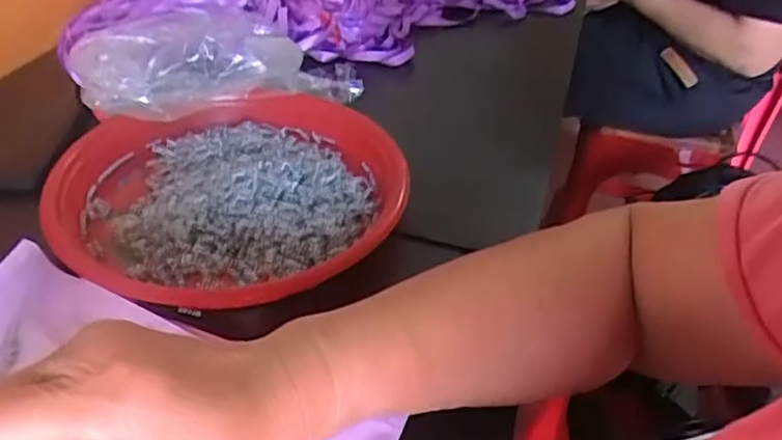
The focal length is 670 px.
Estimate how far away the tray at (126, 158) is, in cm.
47.2
